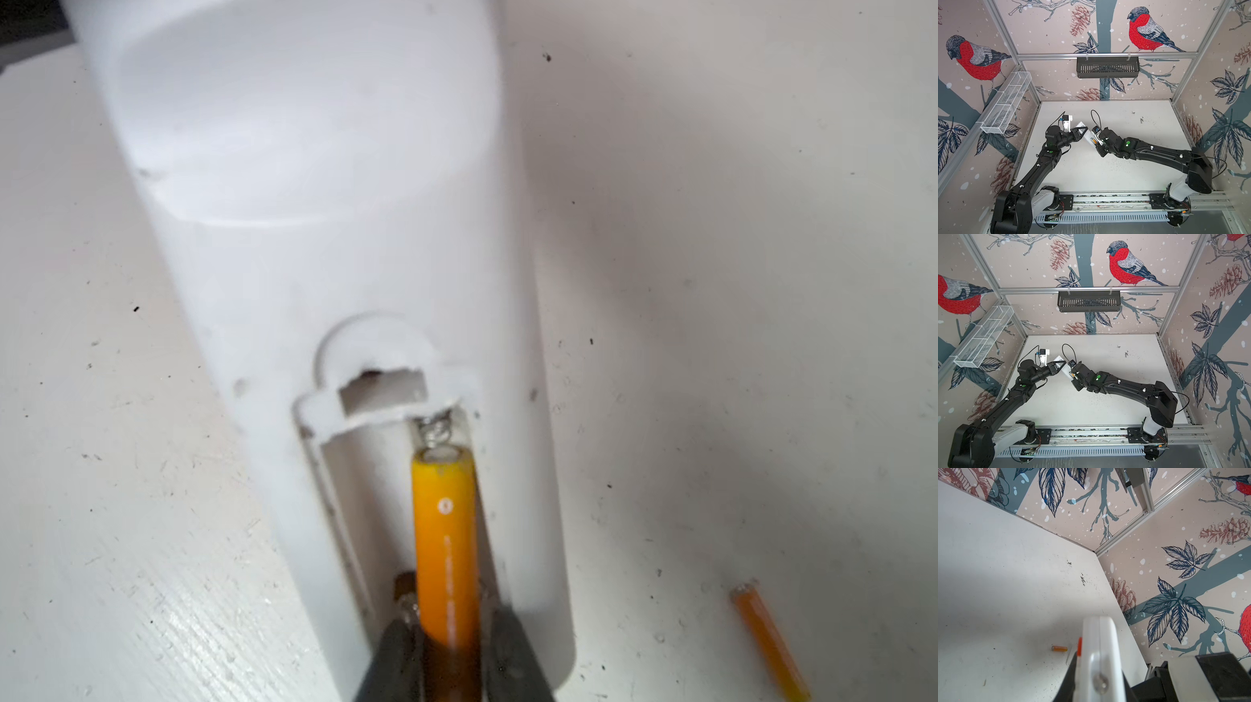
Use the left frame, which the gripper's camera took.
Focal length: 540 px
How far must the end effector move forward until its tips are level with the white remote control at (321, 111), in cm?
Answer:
0.6 cm
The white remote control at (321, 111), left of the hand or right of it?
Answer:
left
